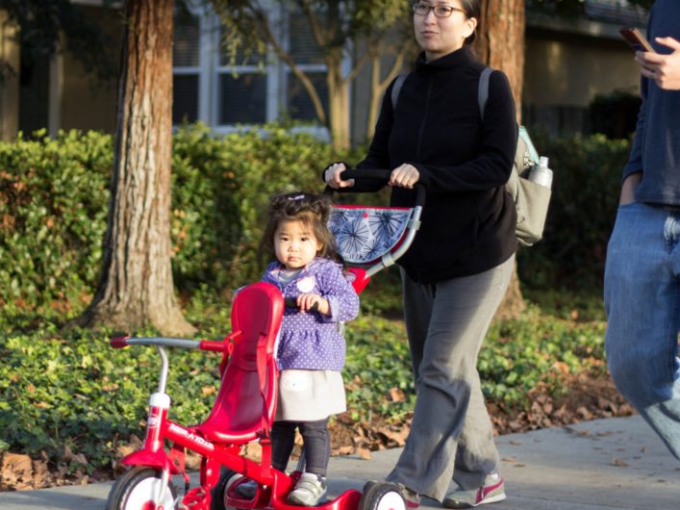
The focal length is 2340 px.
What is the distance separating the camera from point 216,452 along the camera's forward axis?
766 cm

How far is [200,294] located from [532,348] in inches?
187

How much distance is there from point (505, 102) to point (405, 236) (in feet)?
2.08

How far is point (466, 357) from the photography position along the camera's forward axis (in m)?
8.77

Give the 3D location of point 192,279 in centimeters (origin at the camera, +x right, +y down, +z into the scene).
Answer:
(-132, 22, 2105)

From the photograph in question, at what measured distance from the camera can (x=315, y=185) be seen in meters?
21.4

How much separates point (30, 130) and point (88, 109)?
2.03 metres

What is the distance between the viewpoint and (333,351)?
26.9 ft

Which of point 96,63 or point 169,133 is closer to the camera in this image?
point 169,133

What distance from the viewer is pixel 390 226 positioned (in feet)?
28.6

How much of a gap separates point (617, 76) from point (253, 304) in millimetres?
35111

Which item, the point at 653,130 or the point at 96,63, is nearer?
the point at 653,130

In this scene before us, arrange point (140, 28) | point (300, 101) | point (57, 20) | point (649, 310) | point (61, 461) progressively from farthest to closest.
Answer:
point (300, 101) → point (57, 20) → point (140, 28) → point (61, 461) → point (649, 310)

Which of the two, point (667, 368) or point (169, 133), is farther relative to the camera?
point (169, 133)

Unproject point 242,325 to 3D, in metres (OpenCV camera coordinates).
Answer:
(-0.33, 0.24, 7.95)

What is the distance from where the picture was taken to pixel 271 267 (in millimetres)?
8421

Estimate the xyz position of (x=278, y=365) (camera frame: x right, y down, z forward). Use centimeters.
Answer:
(-21, 38, 810)

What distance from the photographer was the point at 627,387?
25.4ft

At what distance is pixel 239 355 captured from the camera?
7.98 meters

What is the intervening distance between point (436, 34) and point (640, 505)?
2.25m

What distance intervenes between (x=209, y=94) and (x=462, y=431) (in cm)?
2825

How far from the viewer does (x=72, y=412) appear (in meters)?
11.4

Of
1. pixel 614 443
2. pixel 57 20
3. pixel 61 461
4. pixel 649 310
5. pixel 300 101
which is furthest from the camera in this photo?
pixel 300 101
